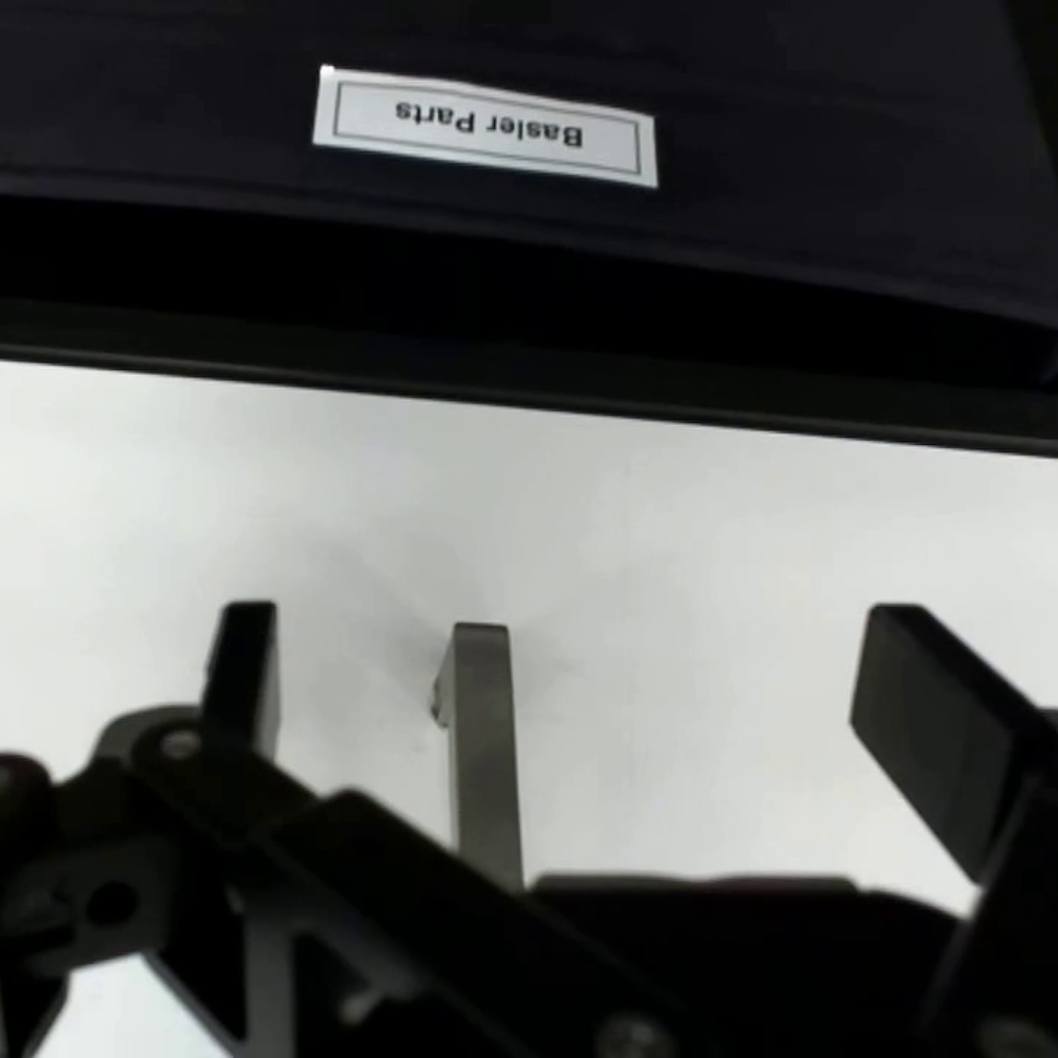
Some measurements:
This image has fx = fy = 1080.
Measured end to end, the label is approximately 9.0 cm.
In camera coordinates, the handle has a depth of 20.7 cm.
